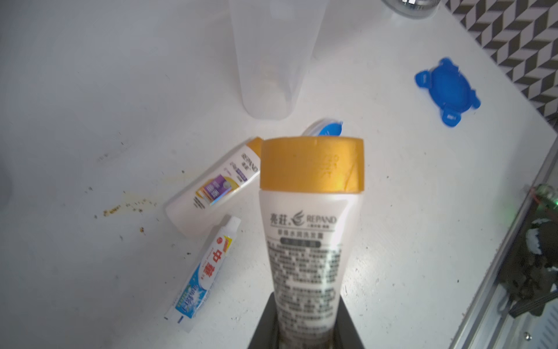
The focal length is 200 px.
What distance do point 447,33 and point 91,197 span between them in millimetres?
602

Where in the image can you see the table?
(90,90)

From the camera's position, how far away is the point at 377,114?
29.4cm

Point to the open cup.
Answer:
(272,60)

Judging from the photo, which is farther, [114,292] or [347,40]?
[347,40]

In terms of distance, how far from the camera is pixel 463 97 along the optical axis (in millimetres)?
334

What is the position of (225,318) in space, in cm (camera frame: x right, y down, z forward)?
(-7.1, 12.1, 19.2)

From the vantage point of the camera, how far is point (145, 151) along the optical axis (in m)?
0.211

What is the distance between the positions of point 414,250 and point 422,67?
0.293 metres

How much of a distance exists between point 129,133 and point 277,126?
16.4 cm

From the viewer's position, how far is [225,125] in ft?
0.779

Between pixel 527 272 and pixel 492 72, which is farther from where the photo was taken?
pixel 492 72

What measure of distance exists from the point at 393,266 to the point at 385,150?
147 millimetres

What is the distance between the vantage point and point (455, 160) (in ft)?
1.009

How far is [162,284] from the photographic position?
0.616 ft

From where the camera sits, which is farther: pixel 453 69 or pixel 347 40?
pixel 453 69

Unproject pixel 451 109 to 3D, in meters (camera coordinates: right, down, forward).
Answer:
(0.256, -0.121, 0.324)

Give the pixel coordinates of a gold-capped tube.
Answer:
(308,241)

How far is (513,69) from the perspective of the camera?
0.437 m

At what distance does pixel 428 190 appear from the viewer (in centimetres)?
28.3
